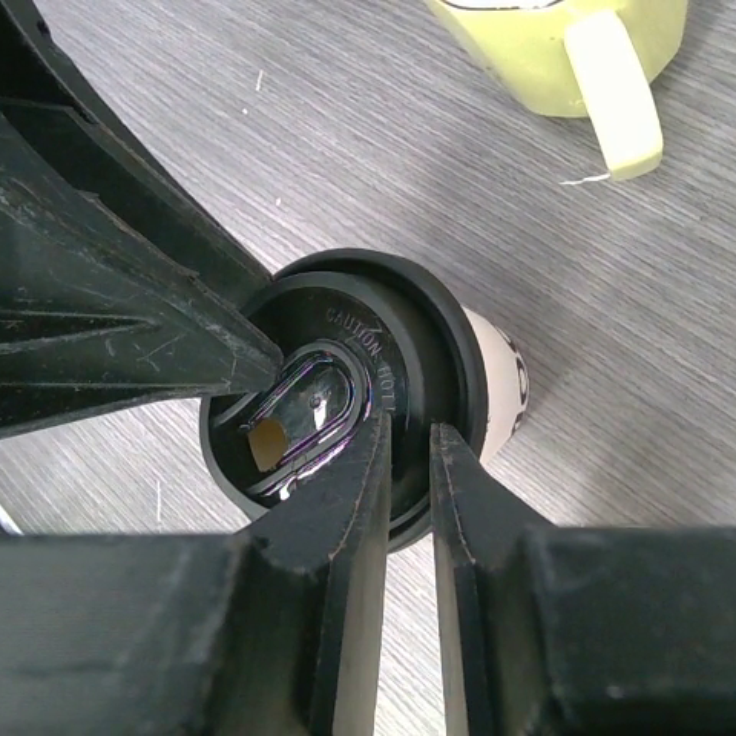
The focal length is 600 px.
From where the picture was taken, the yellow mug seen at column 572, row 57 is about 16 cm away.
